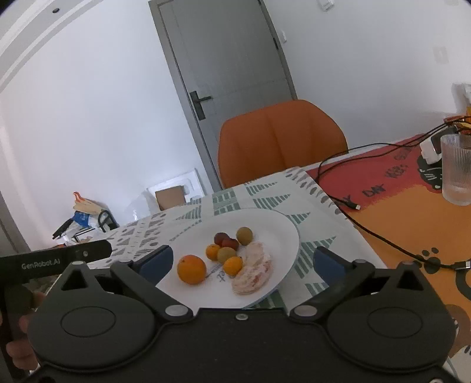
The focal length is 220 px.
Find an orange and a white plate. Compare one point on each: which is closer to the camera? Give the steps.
Orange: pixel (191, 269), depth ≈ 26.9 cm
White plate: pixel (274, 224), depth ≈ 30.9 cm
Depths: 26.9 < 30.9
Answer: orange
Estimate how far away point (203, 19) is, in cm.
129.1
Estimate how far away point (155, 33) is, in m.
1.282
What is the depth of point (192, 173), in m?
1.722
